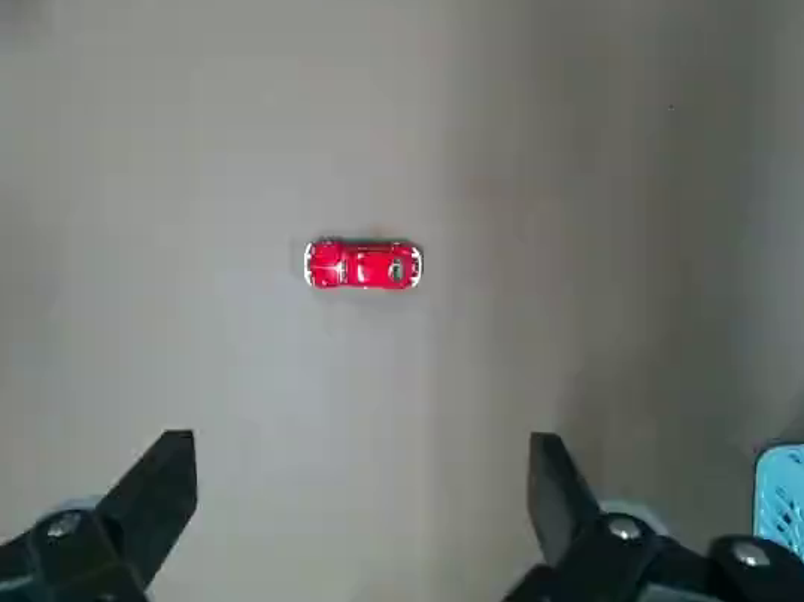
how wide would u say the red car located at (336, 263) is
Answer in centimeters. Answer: It's about 4.6 centimeters across.
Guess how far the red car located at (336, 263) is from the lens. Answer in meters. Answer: Roughly 0.570 meters from the viewpoint.
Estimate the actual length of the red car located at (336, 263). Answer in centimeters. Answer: 11.6 centimeters.
